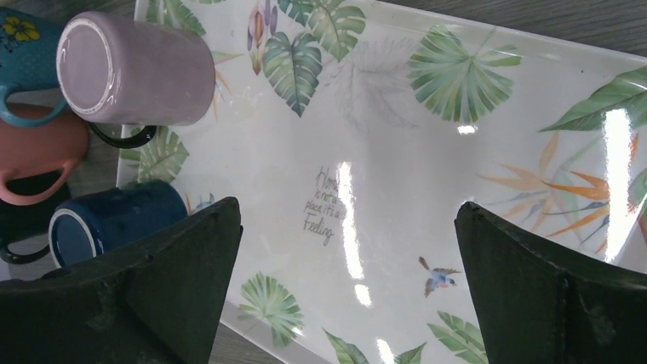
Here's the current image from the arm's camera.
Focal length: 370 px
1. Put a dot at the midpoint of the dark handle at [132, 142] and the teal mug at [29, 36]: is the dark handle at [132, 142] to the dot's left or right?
right
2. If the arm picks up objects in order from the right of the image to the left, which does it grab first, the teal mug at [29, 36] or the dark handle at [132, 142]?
the dark handle
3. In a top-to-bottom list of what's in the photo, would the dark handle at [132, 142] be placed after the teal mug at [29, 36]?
yes
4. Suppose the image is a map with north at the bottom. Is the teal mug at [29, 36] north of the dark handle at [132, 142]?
no
